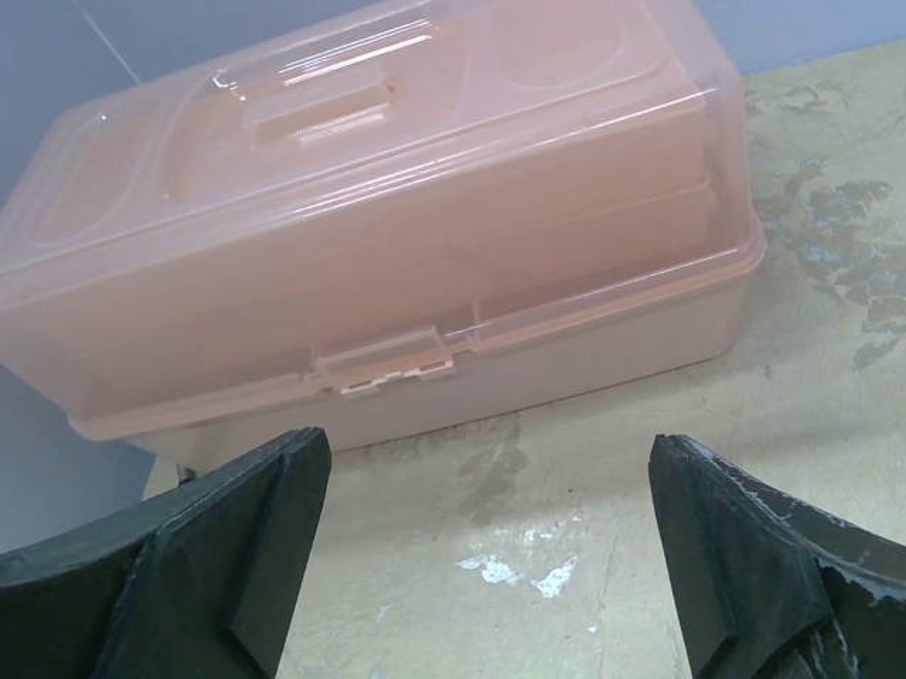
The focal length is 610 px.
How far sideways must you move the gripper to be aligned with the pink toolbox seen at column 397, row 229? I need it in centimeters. left 5 cm
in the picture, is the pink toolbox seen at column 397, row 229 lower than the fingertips no
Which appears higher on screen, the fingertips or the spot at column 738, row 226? the spot at column 738, row 226
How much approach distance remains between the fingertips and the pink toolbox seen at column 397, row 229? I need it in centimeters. 15 cm
